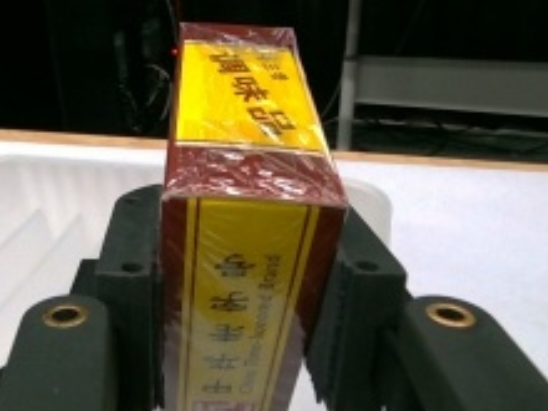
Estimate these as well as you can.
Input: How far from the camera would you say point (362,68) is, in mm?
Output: 1764 millimeters
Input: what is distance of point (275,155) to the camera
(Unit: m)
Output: 0.083 meters
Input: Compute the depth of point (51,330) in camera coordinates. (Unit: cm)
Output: 6.3 centimeters
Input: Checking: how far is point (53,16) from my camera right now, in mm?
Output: 1394 millimeters
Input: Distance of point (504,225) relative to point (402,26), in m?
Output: 1.588 meters
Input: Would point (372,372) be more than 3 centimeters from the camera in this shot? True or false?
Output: true
